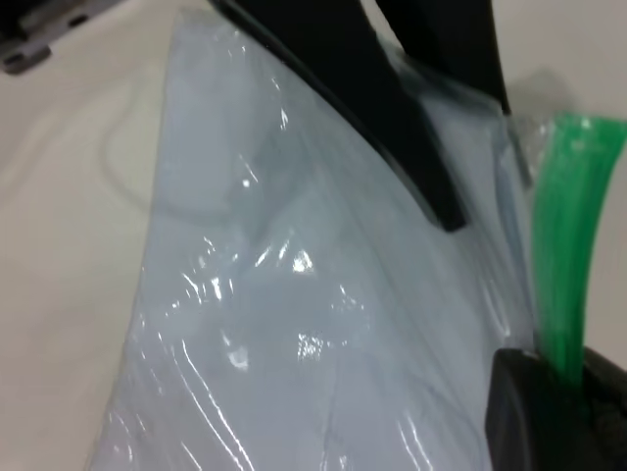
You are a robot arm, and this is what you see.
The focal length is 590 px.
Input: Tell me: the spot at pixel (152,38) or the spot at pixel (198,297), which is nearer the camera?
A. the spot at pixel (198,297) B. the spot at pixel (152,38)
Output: A
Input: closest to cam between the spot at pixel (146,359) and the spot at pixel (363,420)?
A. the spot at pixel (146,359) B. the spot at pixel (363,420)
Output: B
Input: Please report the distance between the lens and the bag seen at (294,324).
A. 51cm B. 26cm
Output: B
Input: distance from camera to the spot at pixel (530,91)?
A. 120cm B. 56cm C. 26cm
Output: C
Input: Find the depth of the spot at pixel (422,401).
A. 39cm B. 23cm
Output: B
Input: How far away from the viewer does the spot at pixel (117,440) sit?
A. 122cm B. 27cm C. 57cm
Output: B
